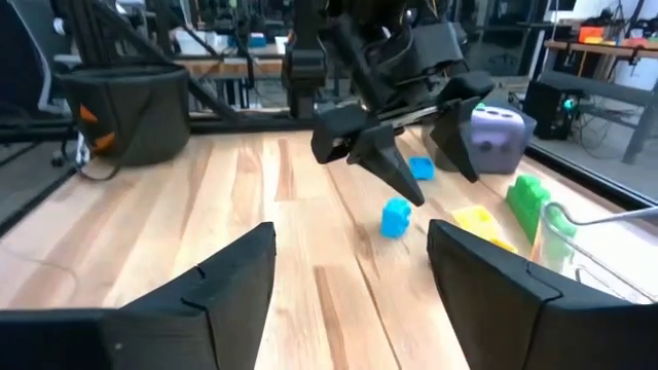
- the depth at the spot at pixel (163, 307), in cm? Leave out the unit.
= 5.7
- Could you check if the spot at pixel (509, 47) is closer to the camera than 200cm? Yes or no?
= no
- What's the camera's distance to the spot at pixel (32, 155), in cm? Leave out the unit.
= 55.0
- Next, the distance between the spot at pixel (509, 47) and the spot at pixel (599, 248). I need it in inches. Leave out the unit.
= 219.9
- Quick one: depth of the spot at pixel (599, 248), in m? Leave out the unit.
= 0.359
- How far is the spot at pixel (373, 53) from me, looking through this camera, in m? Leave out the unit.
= 0.310
